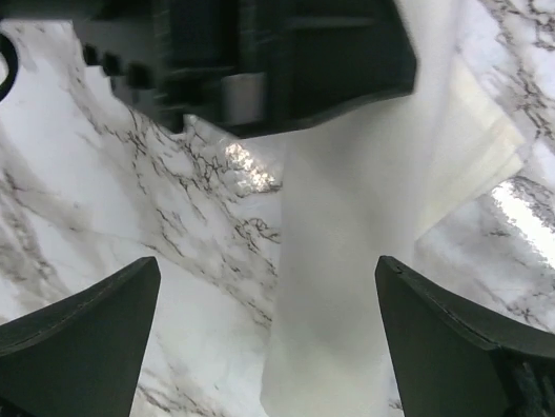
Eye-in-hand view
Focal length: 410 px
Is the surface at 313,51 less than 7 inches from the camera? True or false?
true
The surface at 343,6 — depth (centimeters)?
10.7 centimeters, roughly.
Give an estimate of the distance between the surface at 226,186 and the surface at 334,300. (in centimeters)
My estimate is 7.9 centimeters.
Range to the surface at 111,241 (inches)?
9.4 inches, roughly.
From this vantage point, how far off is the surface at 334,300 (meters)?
The depth is 0.204 meters.
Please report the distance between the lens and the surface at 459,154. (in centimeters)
The depth is 18.4 centimeters.
